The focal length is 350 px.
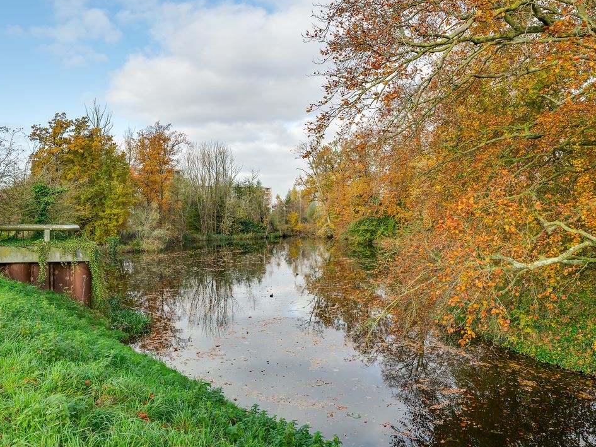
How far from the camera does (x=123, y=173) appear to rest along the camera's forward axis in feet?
80.7

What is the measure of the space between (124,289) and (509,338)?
48.4 feet

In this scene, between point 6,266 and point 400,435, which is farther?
point 6,266

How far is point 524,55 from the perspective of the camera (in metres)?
7.19

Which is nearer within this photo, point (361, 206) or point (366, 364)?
point (366, 364)

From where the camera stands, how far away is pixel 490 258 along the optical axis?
537 centimetres

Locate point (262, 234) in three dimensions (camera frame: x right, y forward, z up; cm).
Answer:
(-484, 4685, -146)

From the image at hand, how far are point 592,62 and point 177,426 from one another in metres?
7.86

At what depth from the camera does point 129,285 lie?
16.4m

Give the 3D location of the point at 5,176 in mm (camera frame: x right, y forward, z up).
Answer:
(-9185, 10946, 1464)

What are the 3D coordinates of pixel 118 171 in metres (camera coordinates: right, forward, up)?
(-12.36, 23.94, 3.55)

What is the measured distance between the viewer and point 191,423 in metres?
3.44

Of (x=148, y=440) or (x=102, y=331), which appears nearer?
(x=148, y=440)

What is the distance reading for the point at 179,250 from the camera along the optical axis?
3149cm

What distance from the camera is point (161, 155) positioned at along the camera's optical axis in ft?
118

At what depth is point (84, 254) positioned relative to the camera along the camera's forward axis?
9.33 meters

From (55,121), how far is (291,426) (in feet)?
77.5

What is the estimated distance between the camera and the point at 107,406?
331 cm

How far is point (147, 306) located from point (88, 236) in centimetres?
1236

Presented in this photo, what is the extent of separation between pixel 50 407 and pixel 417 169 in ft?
28.7

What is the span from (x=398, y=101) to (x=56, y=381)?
6916 millimetres

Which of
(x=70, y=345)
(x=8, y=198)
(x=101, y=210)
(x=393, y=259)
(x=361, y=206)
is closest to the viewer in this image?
(x=70, y=345)

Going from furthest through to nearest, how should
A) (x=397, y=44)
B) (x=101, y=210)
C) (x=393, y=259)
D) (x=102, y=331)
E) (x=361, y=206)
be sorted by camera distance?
(x=361, y=206) > (x=101, y=210) > (x=393, y=259) > (x=102, y=331) > (x=397, y=44)
